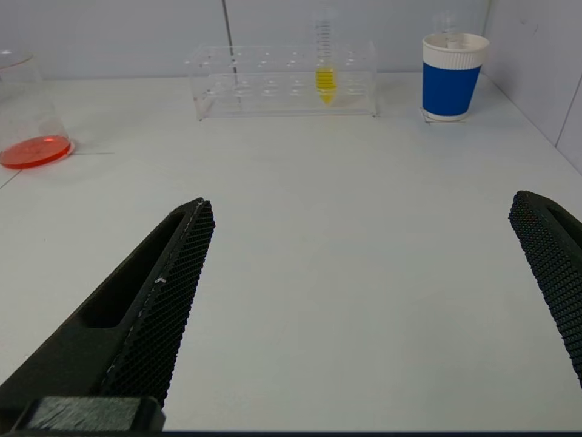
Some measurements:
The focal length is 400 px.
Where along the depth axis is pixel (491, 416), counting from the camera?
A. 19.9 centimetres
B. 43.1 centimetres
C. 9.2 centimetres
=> A. 19.9 centimetres
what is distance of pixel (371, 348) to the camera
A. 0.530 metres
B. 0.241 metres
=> B. 0.241 metres
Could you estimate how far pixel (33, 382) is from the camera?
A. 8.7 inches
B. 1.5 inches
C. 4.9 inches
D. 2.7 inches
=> D. 2.7 inches
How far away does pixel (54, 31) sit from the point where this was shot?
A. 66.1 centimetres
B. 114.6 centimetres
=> A. 66.1 centimetres
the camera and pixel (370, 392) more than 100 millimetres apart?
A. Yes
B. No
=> A. Yes
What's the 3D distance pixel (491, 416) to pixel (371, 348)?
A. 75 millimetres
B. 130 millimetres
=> A. 75 millimetres
